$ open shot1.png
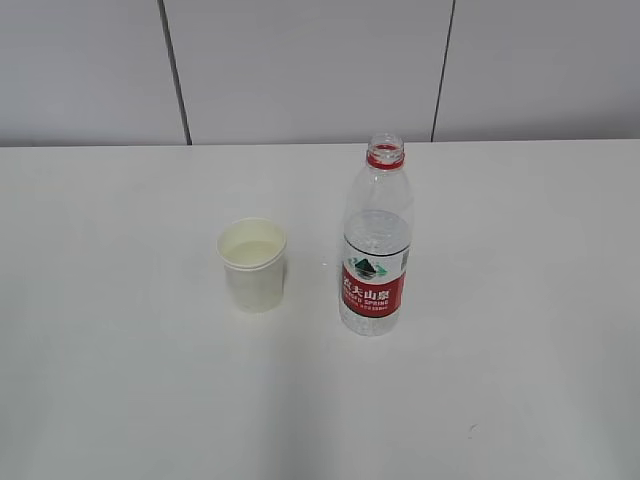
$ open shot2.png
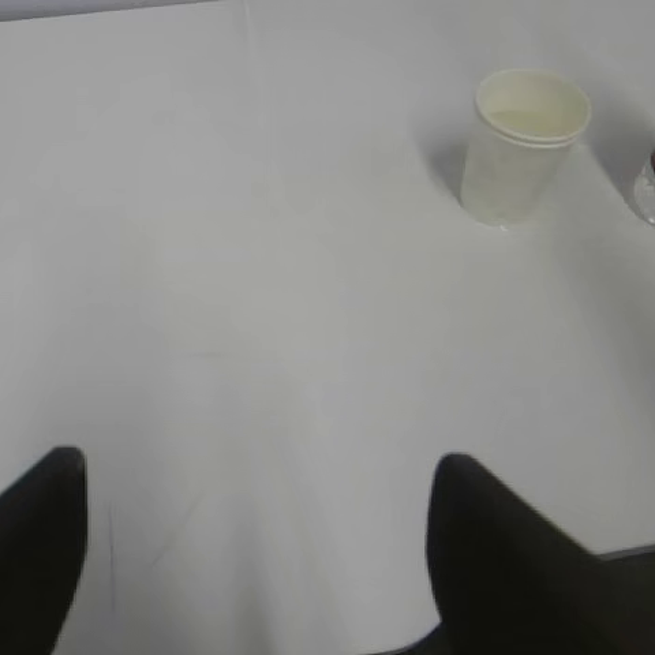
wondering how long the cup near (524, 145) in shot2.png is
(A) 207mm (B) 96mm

B

